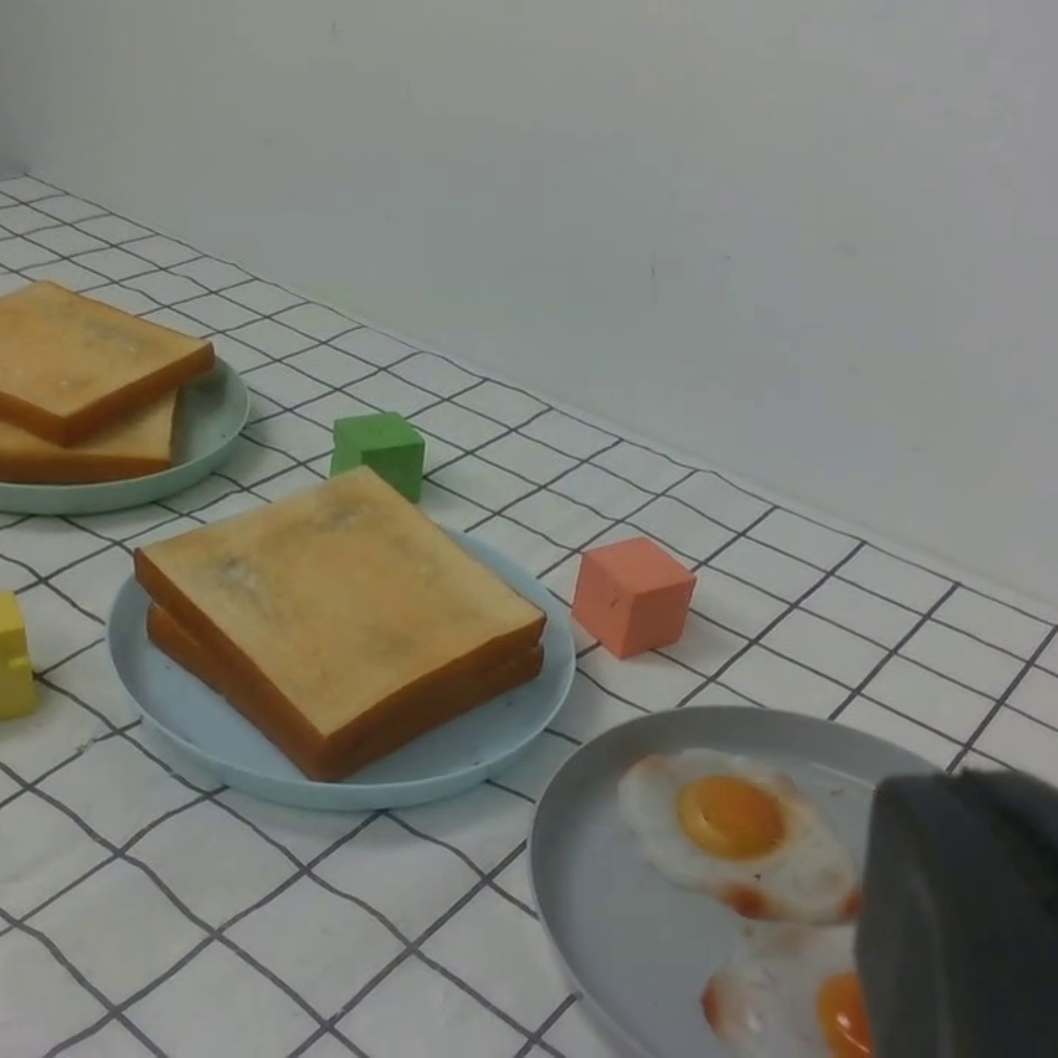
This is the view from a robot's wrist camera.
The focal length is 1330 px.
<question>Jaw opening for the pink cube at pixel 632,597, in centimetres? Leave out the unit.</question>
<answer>4.9</answer>
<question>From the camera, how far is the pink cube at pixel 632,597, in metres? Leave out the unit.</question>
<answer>0.552</answer>
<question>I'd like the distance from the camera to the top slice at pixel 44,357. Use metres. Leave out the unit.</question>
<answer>0.672</answer>
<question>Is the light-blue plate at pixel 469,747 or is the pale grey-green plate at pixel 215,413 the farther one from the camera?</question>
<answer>pale grey-green plate</answer>
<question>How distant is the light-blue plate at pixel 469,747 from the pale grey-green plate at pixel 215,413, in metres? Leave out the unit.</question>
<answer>0.276</answer>
